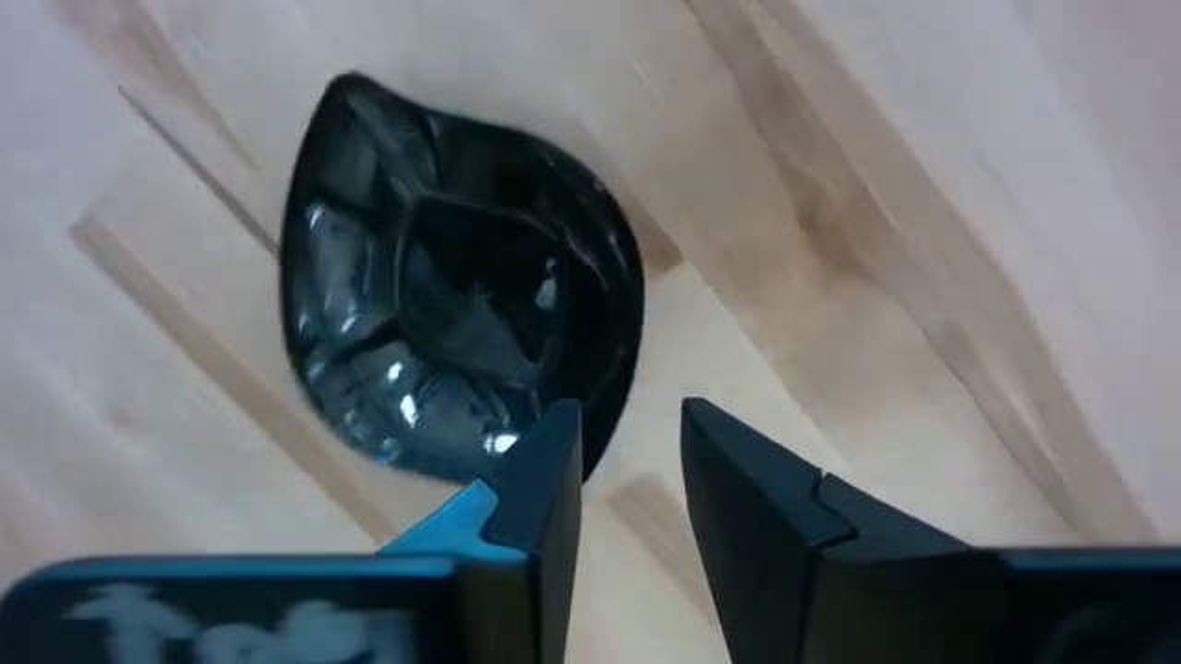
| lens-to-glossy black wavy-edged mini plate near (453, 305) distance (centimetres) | 15.4 |
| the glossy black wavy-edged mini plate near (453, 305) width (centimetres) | 8.9 |
